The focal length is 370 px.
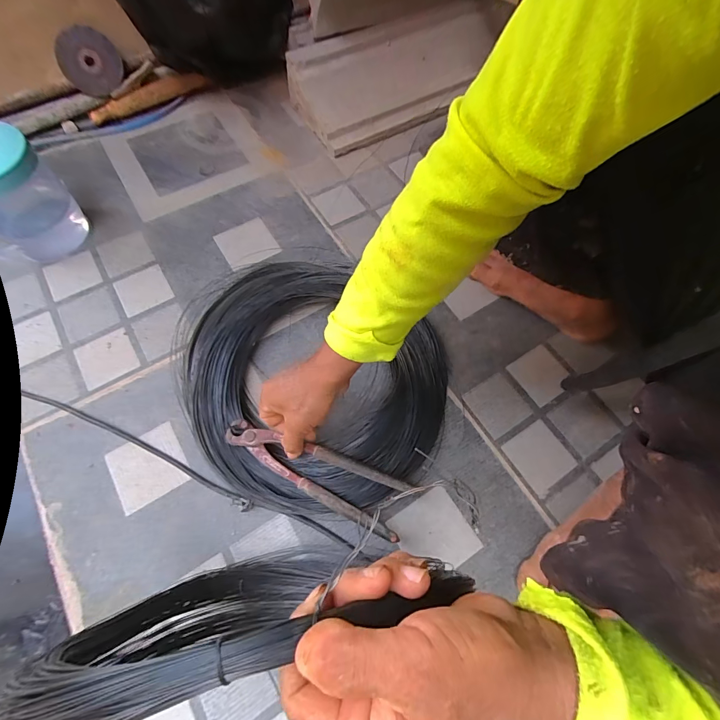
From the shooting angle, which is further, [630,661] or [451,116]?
[451,116]

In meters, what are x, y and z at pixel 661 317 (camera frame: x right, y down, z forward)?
(0.284, -0.040, 0.350)

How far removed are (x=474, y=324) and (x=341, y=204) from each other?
0.978 feet

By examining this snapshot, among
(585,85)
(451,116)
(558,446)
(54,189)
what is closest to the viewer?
(585,85)

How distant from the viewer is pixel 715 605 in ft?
0.416

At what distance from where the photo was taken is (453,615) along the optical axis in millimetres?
166

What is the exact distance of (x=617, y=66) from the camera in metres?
0.163

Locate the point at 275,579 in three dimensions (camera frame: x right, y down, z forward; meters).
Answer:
(-0.091, 0.238, 0.402)

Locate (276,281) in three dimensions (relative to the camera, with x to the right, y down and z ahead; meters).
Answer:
(-0.118, -0.111, 0.521)

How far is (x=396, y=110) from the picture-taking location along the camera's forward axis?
67.6cm

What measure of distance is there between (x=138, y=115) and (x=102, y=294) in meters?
0.361

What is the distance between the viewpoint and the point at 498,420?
1.624 feet

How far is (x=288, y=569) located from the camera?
41.0 centimetres

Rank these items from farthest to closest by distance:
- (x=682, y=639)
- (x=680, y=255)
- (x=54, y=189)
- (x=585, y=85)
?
1. (x=54, y=189)
2. (x=680, y=255)
3. (x=585, y=85)
4. (x=682, y=639)

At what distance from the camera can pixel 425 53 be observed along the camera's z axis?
0.696 m

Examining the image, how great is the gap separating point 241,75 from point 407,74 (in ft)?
1.006

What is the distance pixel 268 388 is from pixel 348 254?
0.946 feet

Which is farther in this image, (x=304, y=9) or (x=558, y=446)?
(x=304, y=9)

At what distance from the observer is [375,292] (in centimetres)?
31.6

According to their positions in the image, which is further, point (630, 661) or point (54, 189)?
point (54, 189)

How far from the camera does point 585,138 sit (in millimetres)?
189

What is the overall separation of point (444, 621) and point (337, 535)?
290mm

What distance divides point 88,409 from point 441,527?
46.2 centimetres
